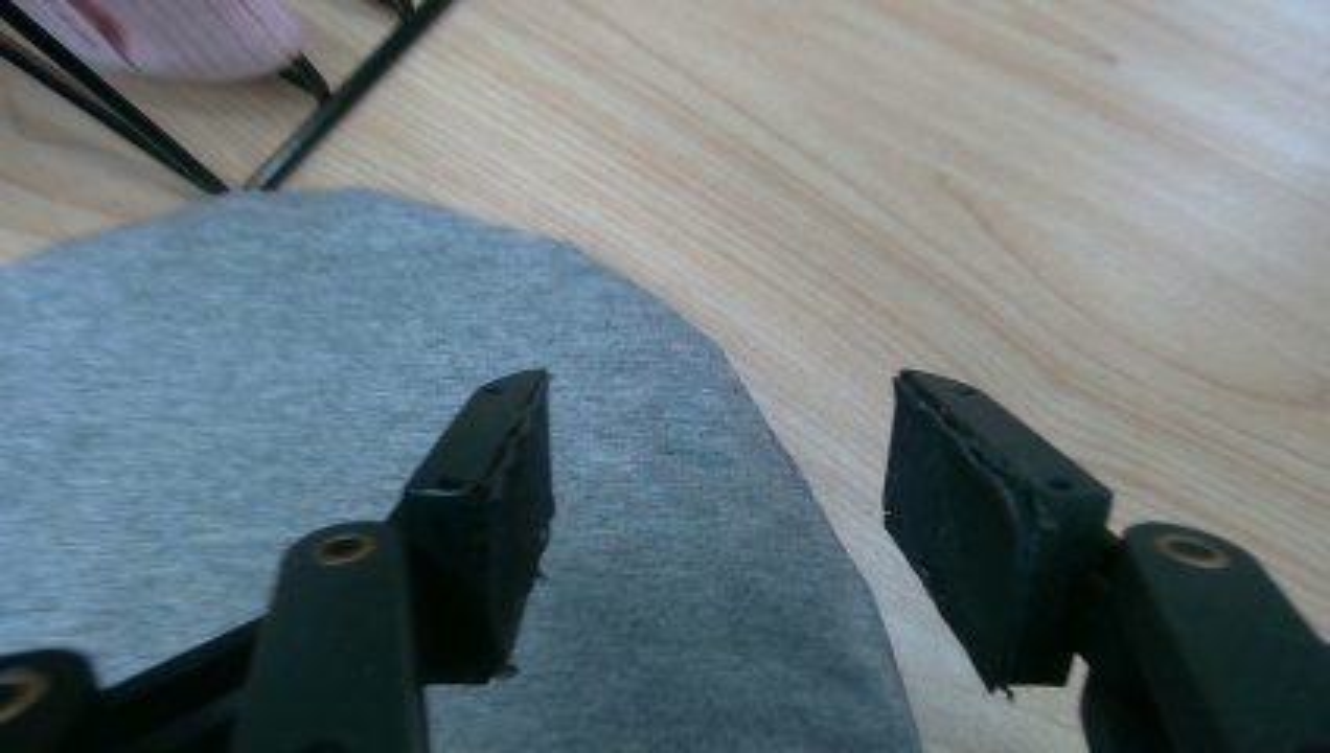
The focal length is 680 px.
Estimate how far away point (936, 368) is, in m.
0.15
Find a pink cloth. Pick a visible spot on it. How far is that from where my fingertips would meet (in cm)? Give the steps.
Where the fingertips would meet: pixel (717, 415), depth ~ 11.2 cm
Pink cloth: pixel (205, 39), depth ~ 15.1 cm
Ahead = object depth - fingertip depth = 15.1 - 11.2 = 3.9 cm
Right of the fingertips ~ -11.1 cm
Down from the fingertips ~ -8.2 cm
Total distance = sqrt(ahead**2 + right**2 + down**2) = sqrt(3.9**2 + (-11.1)**2 + (-8.2)**2) = 14.3 cm
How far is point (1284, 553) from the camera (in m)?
0.14
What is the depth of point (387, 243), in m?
0.14
